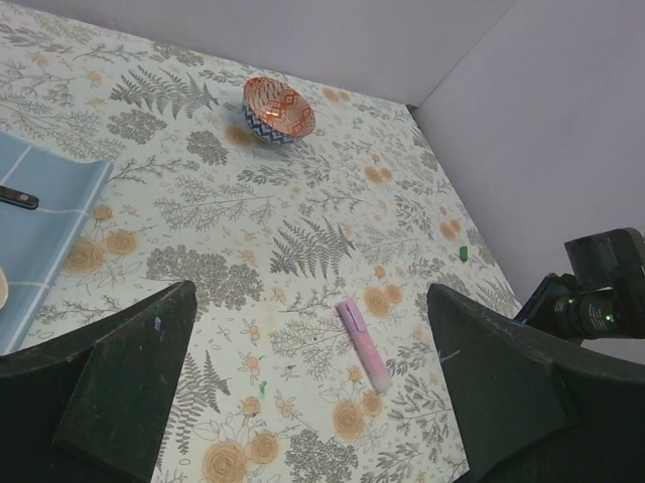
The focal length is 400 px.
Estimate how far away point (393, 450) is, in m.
0.45
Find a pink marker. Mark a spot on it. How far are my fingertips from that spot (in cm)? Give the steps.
Where the fingertips would meet: pixel (310, 292), depth ≈ 14.9 cm
Pink marker: pixel (353, 319), depth ≈ 49.4 cm
Ahead = object depth - fingertip depth = 49.4 - 14.9 = 34.5 cm
Right of the fingertips ≈ 5.0 cm
Down from the fingertips ≈ 7.5 cm
Distance = √(ahead² + right² + down²) = √(34.5² + 5.0² + 7.5²) = 35.7 cm
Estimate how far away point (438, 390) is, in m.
0.53
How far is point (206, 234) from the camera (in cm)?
46.4
